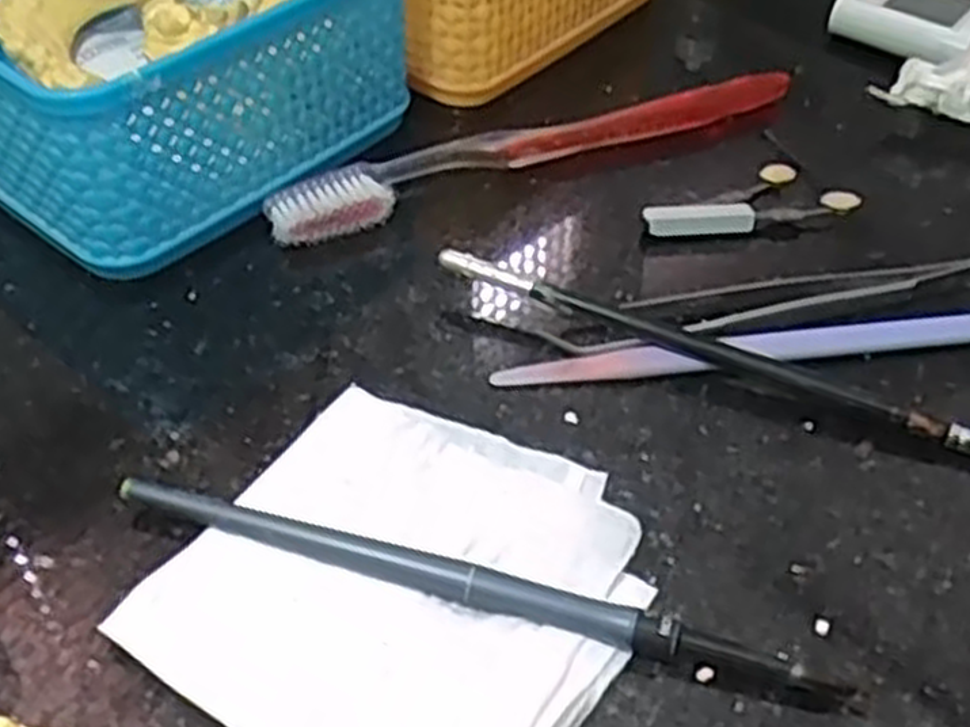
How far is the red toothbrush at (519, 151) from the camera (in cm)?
35.6
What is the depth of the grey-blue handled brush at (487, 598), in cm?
23.8
